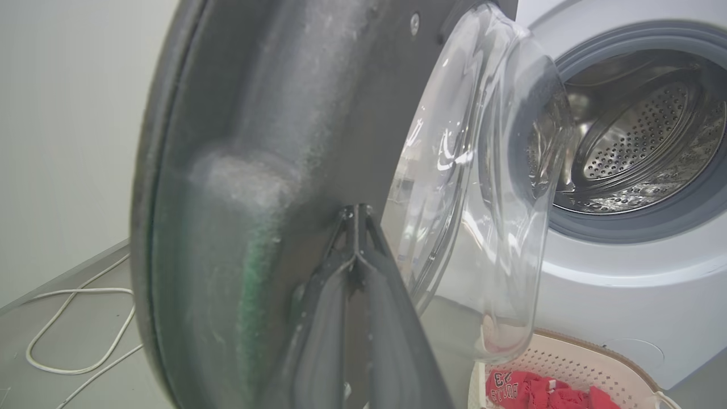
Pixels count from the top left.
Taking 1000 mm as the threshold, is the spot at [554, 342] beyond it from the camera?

No

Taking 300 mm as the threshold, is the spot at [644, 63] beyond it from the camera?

Yes

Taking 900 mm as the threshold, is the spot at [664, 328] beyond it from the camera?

No

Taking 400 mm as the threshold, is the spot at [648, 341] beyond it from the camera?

Yes

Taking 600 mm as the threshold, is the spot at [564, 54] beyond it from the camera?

No

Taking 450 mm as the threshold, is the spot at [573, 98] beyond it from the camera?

Yes

